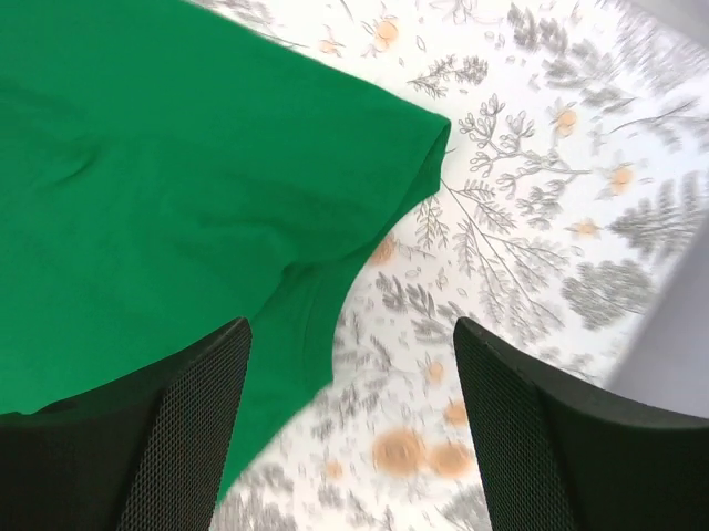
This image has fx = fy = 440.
Give the depth of pixel (x=224, y=372) relative to the camera. (Unit: inches) Round it. 5
What depth does the camera see pixel (x=562, y=233) at, in inches? Round it. 12
Along the viewing direction, how far away is pixel (x=615, y=44), in inches? Round it. 12
How far is pixel (x=618, y=205) from me, looking through this camera, in inches? Round it. 12
